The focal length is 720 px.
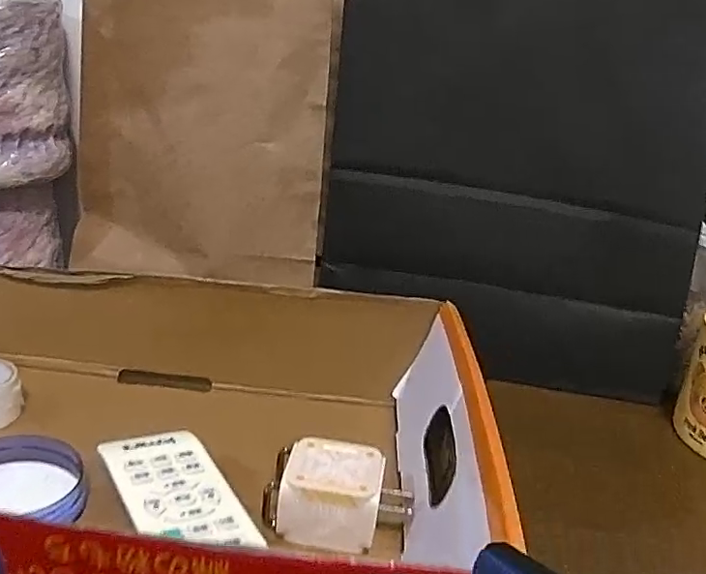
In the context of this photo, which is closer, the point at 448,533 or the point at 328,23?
the point at 448,533

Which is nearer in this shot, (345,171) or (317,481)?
(317,481)

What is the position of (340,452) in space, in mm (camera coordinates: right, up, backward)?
(-5, -72, -311)

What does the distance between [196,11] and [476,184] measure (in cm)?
23.2

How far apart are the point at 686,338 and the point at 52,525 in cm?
42.4

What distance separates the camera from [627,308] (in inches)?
18.02

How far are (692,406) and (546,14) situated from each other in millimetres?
258

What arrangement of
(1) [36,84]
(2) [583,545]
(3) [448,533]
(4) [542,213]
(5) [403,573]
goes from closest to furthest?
(5) [403,573]
(3) [448,533]
(2) [583,545]
(4) [542,213]
(1) [36,84]

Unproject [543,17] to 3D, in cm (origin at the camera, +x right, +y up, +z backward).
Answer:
(12.2, 16.8, -41.7)

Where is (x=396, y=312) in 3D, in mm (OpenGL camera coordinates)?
(24, -14, -404)

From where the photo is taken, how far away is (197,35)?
0.489 m

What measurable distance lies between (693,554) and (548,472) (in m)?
0.095

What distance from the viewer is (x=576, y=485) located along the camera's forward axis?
1.211 feet

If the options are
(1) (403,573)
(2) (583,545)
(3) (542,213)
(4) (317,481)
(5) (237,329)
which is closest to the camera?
(1) (403,573)

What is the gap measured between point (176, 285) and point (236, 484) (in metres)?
0.127

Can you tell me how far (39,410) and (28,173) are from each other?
0.681 ft

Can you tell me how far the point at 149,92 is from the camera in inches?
19.97

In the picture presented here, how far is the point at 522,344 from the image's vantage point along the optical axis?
0.473 m

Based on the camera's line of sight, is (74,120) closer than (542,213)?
No

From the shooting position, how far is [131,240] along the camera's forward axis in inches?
21.14

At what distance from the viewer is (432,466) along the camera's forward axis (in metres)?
0.316

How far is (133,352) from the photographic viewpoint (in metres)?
0.417

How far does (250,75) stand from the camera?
48.9 cm
